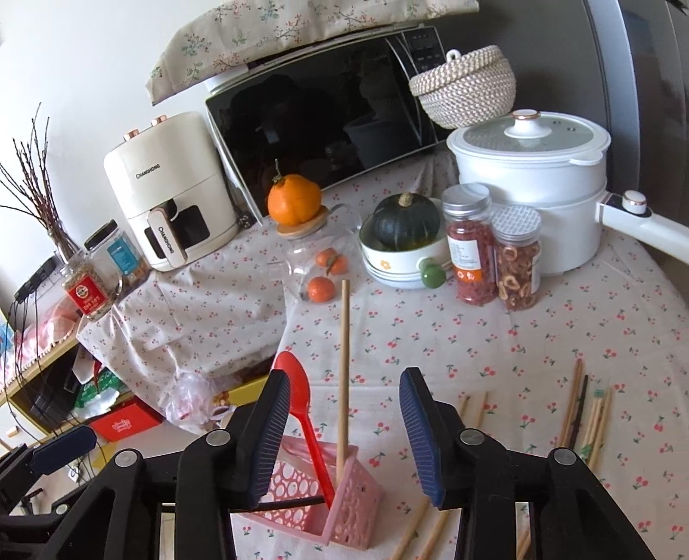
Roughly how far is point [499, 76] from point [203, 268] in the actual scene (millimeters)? My estimate is 638 mm.
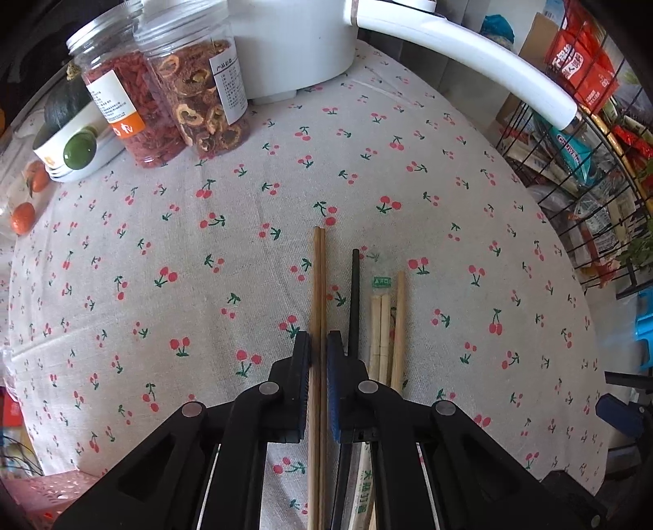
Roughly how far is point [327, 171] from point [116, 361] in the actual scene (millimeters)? My estimate is 197 mm.
